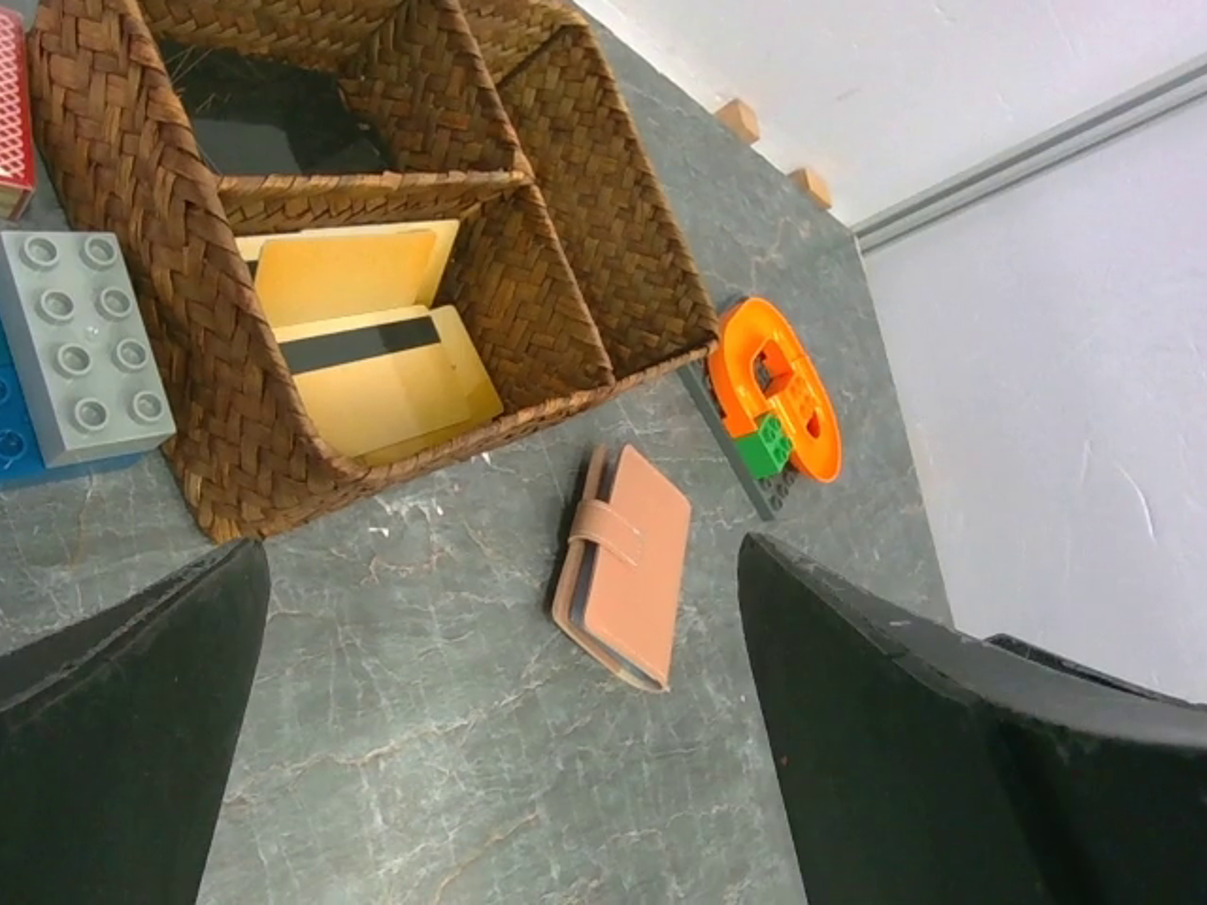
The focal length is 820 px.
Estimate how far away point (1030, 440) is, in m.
0.765
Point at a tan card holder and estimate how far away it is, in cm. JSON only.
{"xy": [617, 598], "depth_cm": 38.1}
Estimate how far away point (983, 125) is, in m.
0.779
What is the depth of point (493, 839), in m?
0.320
